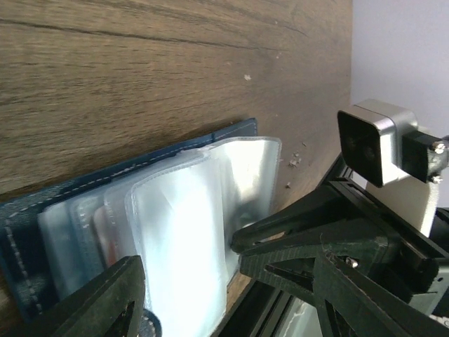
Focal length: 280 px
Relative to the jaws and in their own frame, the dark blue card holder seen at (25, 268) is 6.1 cm to the left, 1.1 cm up and 1.0 cm back.
